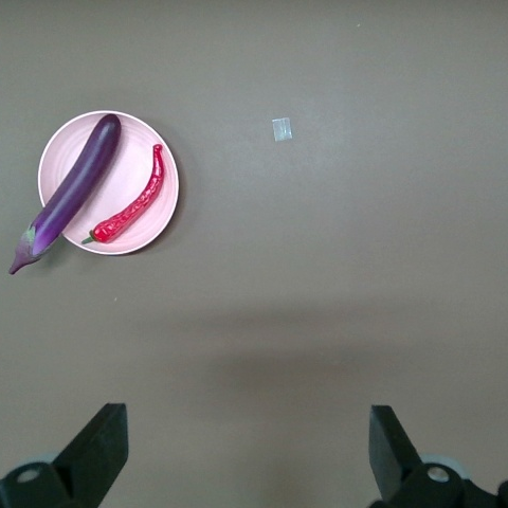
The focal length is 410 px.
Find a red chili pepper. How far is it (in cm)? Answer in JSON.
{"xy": [109, 228], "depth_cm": 57.9}
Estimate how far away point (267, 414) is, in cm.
62.7
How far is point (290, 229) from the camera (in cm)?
59.5
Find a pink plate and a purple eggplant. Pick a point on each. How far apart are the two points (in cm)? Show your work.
Pink plate: pixel (128, 175), depth ≈ 58.7 cm
Purple eggplant: pixel (95, 158), depth ≈ 55.2 cm
Gap across the image ≈ 3.6 cm
Depth gap = 58.7 - 55.2 = 3.5 cm
Straight-line distance = √(gap across the image² + depth gap²) = √(3.6² + 3.5²) = 5.0 cm
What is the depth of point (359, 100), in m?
0.571
